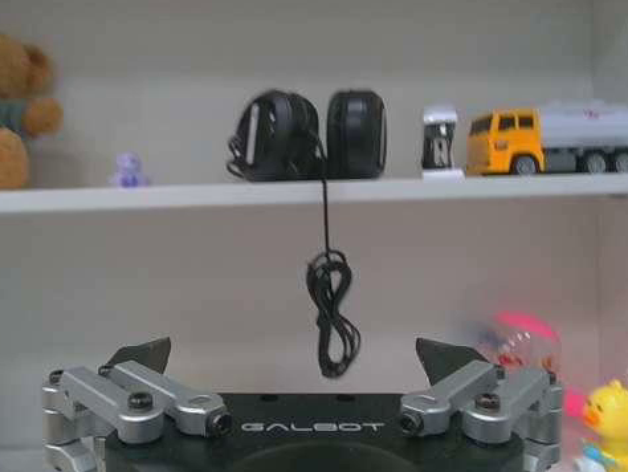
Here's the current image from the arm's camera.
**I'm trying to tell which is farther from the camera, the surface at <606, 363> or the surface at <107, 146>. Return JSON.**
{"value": "surface at <606, 363>"}

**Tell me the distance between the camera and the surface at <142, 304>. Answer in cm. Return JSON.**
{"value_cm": 68.3}

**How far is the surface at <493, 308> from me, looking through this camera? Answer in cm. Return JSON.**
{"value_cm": 76.9}

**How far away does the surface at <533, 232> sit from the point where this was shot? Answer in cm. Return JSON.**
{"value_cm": 77.4}

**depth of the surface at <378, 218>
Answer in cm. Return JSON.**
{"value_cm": 73.5}

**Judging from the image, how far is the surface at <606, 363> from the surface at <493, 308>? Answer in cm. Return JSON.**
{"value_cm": 18.6}

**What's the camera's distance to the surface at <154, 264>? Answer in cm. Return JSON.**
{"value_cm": 68.4}

